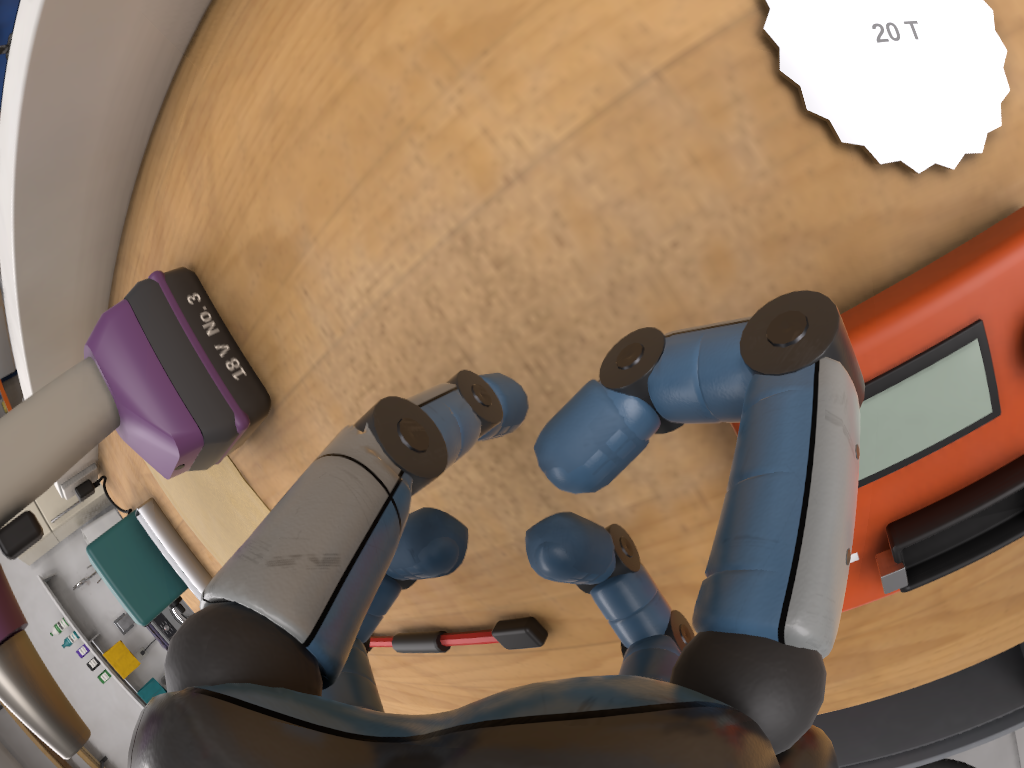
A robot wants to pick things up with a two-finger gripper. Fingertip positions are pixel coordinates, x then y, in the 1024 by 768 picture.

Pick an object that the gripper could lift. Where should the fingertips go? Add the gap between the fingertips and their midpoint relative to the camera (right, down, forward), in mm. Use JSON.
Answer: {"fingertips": [[446, 620], [474, 648]], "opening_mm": 30, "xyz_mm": [-33, 162, 270]}

